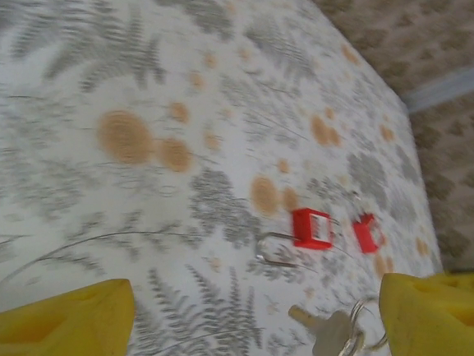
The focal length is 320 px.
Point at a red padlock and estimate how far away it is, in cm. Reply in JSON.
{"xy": [312, 224], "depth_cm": 33.0}
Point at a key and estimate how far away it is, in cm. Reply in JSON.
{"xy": [336, 347], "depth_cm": 14.4}
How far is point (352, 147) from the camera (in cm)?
51.9
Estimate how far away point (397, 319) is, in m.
0.083
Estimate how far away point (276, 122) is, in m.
0.372
